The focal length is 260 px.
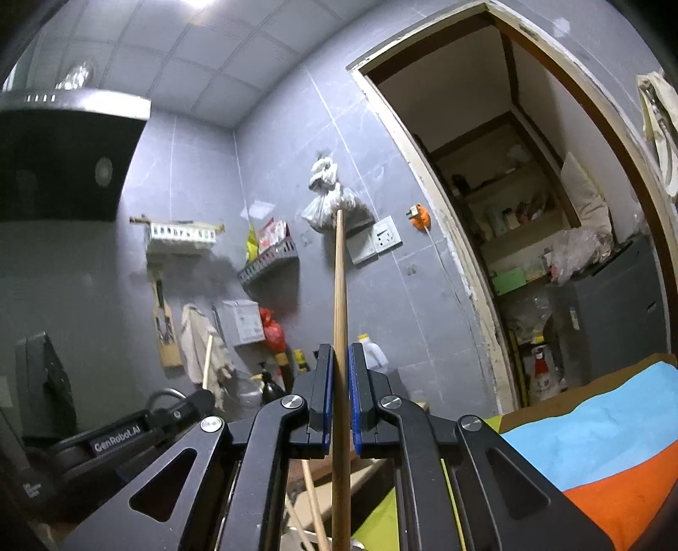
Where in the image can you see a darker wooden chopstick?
(339, 280)

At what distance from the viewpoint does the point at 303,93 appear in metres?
0.95

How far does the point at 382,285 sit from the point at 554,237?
157.6 cm

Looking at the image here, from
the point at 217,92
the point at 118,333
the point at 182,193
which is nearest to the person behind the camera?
the point at 118,333

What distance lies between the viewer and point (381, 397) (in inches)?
3.42

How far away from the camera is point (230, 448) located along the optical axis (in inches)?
2.47

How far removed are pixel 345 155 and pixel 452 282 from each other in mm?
550

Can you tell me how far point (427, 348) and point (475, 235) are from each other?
136.2 cm

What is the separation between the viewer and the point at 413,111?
1551 millimetres

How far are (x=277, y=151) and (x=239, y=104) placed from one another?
0.51 meters

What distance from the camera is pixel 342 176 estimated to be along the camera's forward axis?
835 millimetres

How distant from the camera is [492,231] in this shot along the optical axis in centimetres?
162.7

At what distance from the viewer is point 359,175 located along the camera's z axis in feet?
2.61

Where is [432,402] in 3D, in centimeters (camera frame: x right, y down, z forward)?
(27.8, 34.6, 66.5)

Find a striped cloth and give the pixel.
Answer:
(593,445)

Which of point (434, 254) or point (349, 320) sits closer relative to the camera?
point (434, 254)

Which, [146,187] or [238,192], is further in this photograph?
[238,192]

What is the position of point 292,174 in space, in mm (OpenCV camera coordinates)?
(-176, -437, 978)

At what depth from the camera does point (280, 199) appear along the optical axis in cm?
102.1
